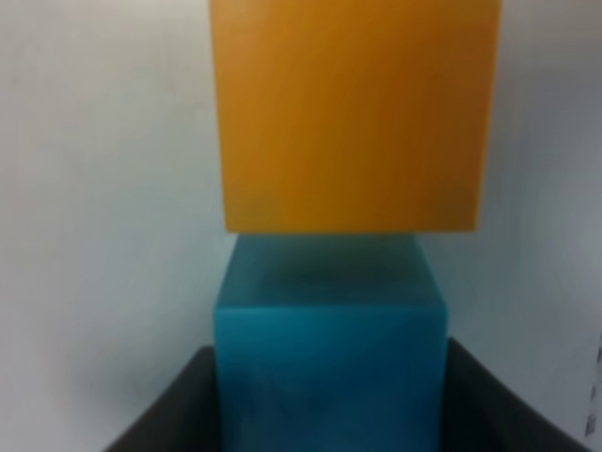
| point (442, 320) z-depth | 9.6 centimetres |
| point (54, 94) z-depth | 11.2 centimetres |
| point (545, 68) z-depth | 11.2 centimetres |
| point (38, 20) z-depth | 10.8 centimetres |
